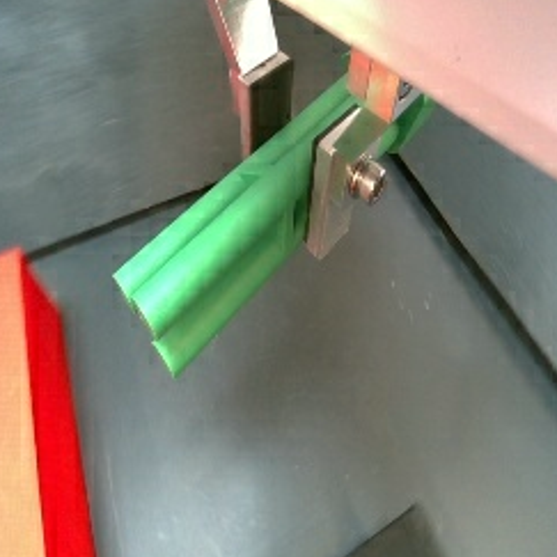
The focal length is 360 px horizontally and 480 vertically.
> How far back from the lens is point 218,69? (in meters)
0.264 m.
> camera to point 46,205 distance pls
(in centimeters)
24.1 cm.
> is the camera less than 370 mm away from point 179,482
Yep.
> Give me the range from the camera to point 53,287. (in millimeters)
240 mm.
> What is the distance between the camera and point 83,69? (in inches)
9.3 in.
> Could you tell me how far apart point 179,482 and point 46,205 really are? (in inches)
6.6 in.
